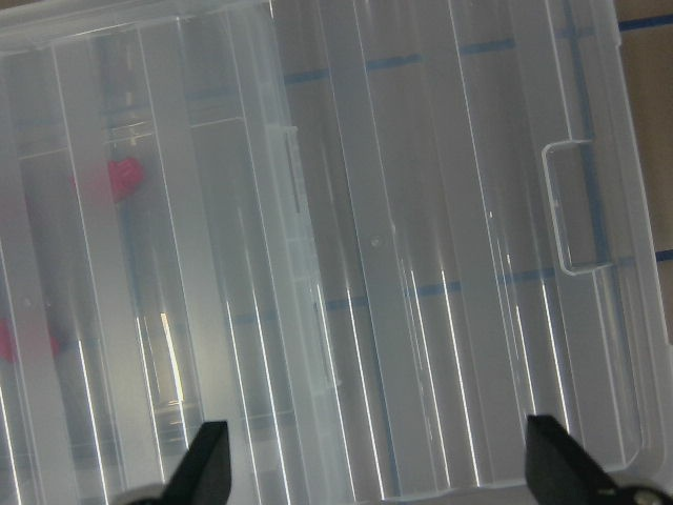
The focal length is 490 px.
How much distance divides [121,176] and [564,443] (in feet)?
1.263

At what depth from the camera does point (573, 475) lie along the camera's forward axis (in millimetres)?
115

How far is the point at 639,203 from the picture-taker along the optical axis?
11.93 inches

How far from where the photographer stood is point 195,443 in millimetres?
131

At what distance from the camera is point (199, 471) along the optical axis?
0.117 m

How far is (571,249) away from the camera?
0.504m

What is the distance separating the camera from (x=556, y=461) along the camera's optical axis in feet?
0.407

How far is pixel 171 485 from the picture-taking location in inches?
4.40

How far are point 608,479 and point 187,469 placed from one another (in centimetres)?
9.8

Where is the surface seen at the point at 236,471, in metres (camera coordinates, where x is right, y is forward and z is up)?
(-0.078, 0.373, -0.167)

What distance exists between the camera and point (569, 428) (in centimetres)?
36.1

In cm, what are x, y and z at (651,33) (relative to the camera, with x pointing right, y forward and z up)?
(32.1, 49.7, 22.5)

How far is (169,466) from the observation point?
1.271 feet

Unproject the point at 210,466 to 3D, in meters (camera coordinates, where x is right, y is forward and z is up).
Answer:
(-0.033, 0.125, -0.055)
